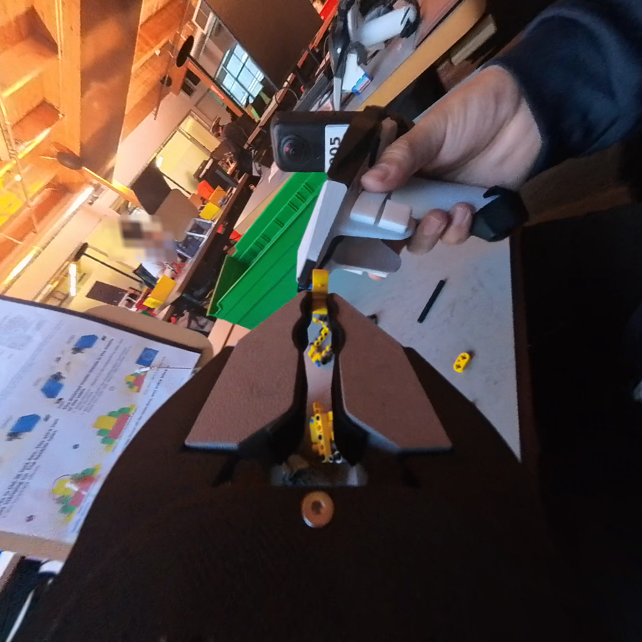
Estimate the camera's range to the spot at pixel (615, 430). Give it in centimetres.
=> about 18.7 cm
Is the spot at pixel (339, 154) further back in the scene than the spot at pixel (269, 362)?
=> yes
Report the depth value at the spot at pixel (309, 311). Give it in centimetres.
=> about 12.5 cm
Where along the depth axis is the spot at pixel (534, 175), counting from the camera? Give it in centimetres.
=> about 18.1 cm
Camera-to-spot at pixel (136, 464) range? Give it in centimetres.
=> about 6.0 cm
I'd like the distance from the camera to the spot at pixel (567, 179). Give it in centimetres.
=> about 92.7 cm
